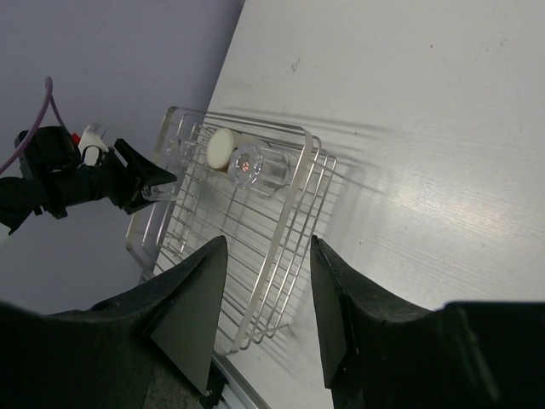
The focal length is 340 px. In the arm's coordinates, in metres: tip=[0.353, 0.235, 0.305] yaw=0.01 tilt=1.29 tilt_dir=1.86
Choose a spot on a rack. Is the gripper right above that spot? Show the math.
Rack: pixel (277, 285)
Where the gripper would land: (467, 280)
Error right in the picture ≈ -0.275 m
Error up in the picture ≈ 0.006 m
Picture right, in the arm's axes = (cos(yaw), sin(yaw)) = (cos(0.01), sin(0.01)) = (1.000, 0.010)
Picture up, in the arm's axes = (-sin(yaw), cos(yaw)) = (-0.010, 1.000)
Move = error right * picture right + error up * picture up = -0.275 * (1.000, 0.010) + 0.006 * (-0.010, 1.000) = (-0.275, 0.003) m
Target = tip + move = (0.353, 0.235) + (-0.275, 0.003) = (0.078, 0.238) m
Distance to move = sqrt((-0.275)^2 + 0.003^2) = 0.275 m
Lined up (within 0.02 m)? 0.275 >= 0.02, so no
